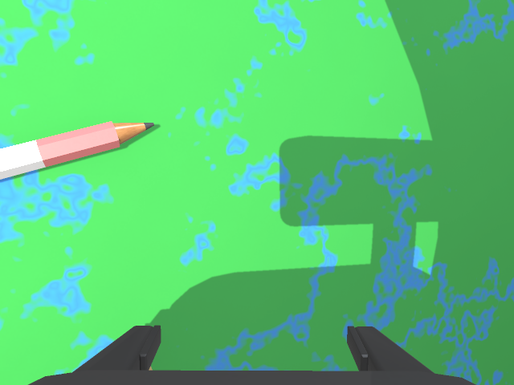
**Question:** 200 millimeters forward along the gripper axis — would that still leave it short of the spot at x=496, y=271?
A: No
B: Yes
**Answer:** A

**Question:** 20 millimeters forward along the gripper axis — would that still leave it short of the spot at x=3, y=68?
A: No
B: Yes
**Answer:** A

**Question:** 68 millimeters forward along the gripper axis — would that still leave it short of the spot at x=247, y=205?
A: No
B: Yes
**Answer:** A

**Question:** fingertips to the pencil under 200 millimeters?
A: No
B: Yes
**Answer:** B

